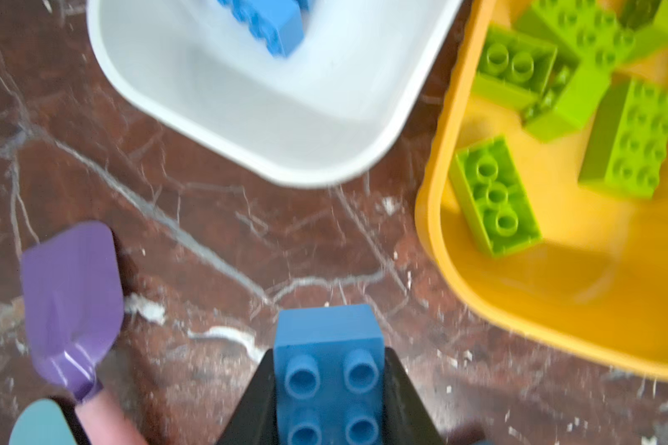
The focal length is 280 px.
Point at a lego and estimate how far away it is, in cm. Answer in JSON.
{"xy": [485, 180], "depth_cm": 17.2}
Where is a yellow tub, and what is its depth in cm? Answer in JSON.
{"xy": [622, 292], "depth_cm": 17.8}
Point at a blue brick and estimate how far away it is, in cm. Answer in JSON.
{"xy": [329, 342], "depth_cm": 7.8}
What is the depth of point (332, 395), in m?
0.08
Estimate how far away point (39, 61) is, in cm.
20.3
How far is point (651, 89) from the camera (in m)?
0.17
